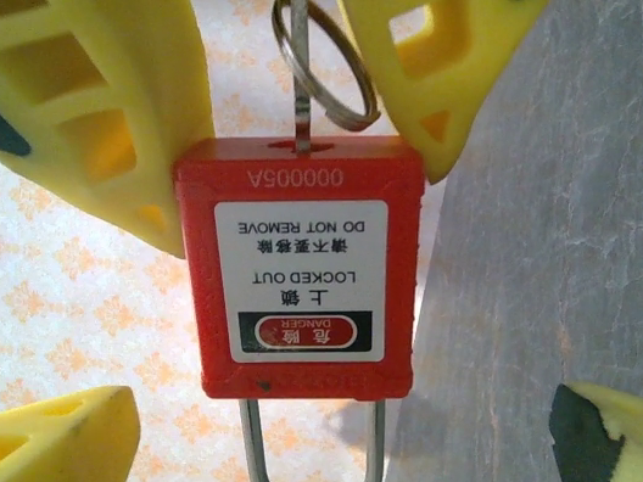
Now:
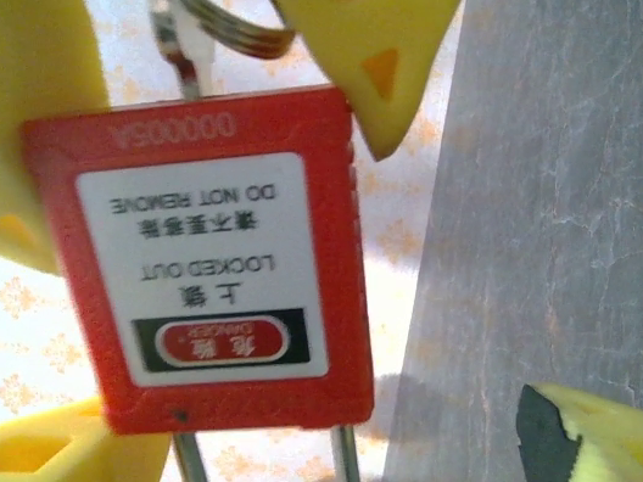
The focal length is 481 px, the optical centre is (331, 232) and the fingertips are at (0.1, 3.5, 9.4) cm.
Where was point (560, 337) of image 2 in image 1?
[572, 355]
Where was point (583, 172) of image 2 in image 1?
[597, 195]
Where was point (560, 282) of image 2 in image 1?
[573, 302]
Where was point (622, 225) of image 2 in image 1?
[637, 248]
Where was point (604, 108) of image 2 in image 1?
[619, 136]
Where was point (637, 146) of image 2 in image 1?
out of view
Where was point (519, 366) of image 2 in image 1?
[529, 383]
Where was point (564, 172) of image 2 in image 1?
[578, 195]
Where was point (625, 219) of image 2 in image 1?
[639, 242]
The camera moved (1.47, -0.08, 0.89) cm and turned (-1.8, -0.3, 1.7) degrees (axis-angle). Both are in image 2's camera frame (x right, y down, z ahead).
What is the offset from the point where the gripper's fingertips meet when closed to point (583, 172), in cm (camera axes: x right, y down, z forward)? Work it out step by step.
Match in image 1: (597, 195)
Lens distortion: small
Without the rotation = (597, 195) rotated by (1.8, 0.3, -1.7) degrees = (600, 172)
Shift in x = 600 - 583 = 17 px
Pixels from centre = 600 - 331 = 269 px
Depth = (focal length · move right - pixels from centre · move ahead) / shift = (481 · 1.47 - 269 · 0.89) / 17 = (707.07 - 239.41) / 17 = 467.66 / 17 = 27.5 cm
Right of the camera ≈ 14.6 cm
Down from the camera ≈ -3.5 cm
Offset = (right, down, depth) - fingertips = (14.6, -3.5, 27.5) - (0.1, 3.5, 9.4) = (14.5, -7.0, 18.1) cm
Between the fingers? no
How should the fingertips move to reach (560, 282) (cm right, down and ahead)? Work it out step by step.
Match in image 1: (573, 302)
Lens distortion: small
Without the rotation = (573, 302) rotated by (1.8, 0.3, -1.7) degrees = (577, 280)
Shift in x = 577 - 560 = 17 px
Pixels from centre = 577 - 331 = 246 px
Depth = (focal length · move right - pixels from centre · move ahead) / shift = (481 · 1.47 - 246 · 0.89) / 17 = (707.07 - 218.94) / 17 = 488.13 / 17 = 28.7 cm
Right of the camera = (x - centre x) · depth / focal length = (560 - 331) · 28.7 / 481 = 13.7 cm
Down from the camera = (y - centre y) · depth / focal length = (282 - 232) · 28.7 / 481 = 3.0 cm
Offset = (right, down, depth) - fingertips = (13.7, 3.0, 28.7) - (0.1, 3.5, 9.4) = (13.6, -0.5, 19.3) cm
Between the fingers? no
